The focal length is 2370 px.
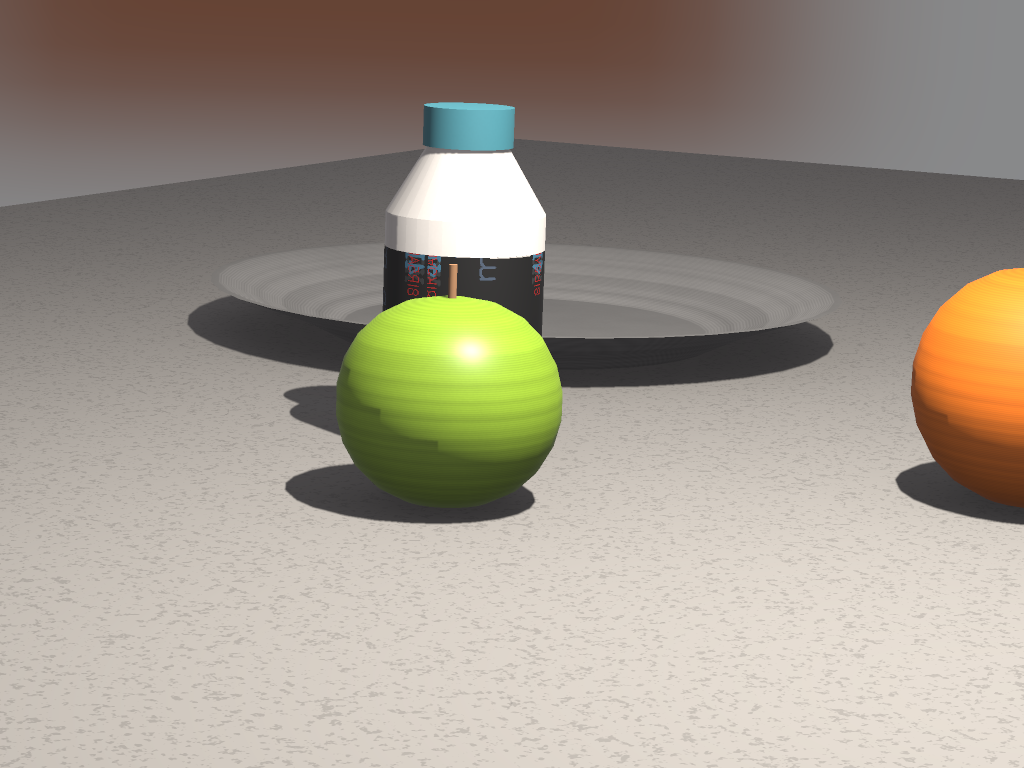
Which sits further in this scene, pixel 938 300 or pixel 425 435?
pixel 938 300

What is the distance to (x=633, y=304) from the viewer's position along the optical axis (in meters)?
1.08

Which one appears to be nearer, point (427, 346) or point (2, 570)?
point (2, 570)

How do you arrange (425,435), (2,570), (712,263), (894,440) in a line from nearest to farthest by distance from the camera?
(2,570), (425,435), (894,440), (712,263)

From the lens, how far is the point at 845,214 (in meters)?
1.51

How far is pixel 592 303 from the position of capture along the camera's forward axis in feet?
3.58

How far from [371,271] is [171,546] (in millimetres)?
450

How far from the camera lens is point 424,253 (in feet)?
2.51

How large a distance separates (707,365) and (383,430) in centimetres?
30.3

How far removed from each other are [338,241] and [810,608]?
709mm

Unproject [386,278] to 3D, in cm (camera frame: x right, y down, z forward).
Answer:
(-4.1, -3.5, 78.1)

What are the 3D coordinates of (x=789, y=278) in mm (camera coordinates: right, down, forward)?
(125, -48, 1069)

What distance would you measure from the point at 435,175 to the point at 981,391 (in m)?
0.19

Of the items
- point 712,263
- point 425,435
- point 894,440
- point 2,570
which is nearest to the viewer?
point 2,570

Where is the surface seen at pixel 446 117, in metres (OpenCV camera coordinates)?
(-0.021, -0.086, 0.766)

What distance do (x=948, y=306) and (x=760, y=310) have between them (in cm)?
30.1

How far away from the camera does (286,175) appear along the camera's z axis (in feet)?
5.31

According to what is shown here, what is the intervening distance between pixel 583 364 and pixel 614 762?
44.6 centimetres

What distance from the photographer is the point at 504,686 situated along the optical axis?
0.55m

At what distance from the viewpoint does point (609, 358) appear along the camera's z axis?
935 millimetres

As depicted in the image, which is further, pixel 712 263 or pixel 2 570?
pixel 712 263

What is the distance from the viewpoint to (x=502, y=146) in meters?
0.77

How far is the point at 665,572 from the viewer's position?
653mm
